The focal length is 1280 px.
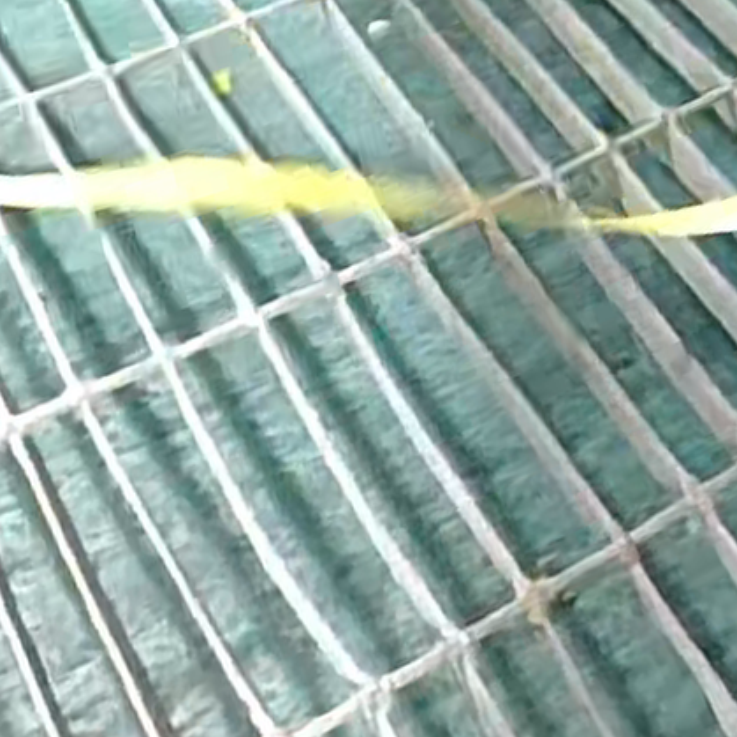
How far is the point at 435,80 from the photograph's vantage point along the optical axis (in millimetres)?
733

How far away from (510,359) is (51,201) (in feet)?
0.864

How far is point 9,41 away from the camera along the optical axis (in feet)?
2.392

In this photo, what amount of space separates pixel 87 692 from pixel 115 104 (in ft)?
0.985

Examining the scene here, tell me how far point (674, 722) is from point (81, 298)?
1.205 ft

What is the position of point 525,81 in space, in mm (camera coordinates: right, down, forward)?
(90, -164, 714)

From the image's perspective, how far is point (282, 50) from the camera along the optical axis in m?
0.750

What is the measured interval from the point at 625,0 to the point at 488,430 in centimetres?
27.4

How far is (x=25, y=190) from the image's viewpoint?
0.673 meters

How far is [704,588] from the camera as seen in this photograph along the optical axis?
643 mm

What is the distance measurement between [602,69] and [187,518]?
0.335 m

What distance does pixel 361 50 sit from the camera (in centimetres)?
72.8

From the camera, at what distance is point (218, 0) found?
2.385ft

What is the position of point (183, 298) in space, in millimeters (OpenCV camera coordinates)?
(-100, -40, 701)

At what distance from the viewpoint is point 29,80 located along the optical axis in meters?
0.714

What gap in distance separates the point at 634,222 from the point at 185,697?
1.059 feet

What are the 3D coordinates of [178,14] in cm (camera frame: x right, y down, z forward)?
(-11.3, -21.0, 74.4)

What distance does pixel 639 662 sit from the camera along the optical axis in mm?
632
